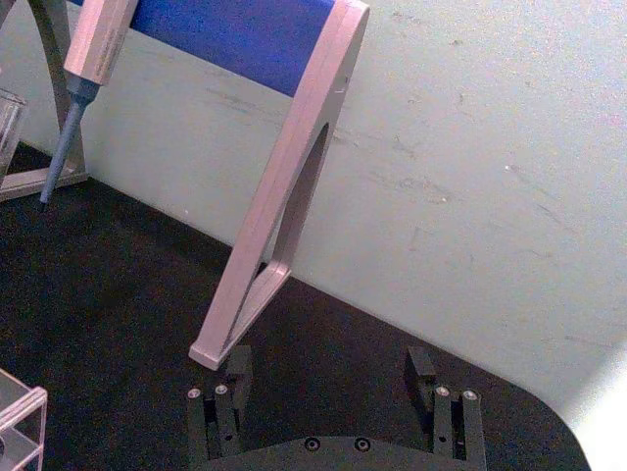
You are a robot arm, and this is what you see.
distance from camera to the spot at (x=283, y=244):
0.407 m
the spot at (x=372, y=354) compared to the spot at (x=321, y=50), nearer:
the spot at (x=321, y=50)
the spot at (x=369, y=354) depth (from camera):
0.379 m
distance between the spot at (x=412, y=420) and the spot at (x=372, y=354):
0.073 m
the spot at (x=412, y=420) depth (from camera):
0.325 m
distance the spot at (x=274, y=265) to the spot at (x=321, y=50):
0.235 m
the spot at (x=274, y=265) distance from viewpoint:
0.422 m
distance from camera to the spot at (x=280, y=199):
0.269 m
